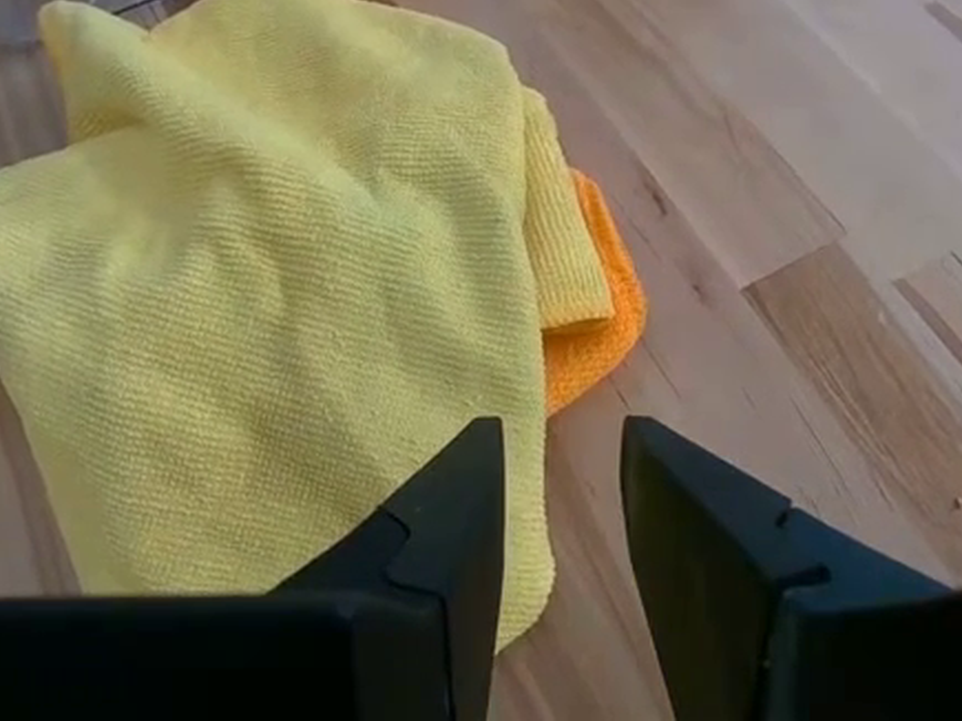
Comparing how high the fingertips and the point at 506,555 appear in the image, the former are higher.
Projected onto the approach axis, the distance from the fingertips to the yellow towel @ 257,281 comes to 3.0 in.
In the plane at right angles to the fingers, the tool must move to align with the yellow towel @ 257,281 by 2.9 in to the left and 0.1 in up.
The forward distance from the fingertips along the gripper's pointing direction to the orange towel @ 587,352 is 3.8 in.
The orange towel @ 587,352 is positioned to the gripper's right.
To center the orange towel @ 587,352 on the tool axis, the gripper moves 0.5 in to the right and 1.0 in down.
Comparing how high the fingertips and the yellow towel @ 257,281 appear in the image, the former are lower.
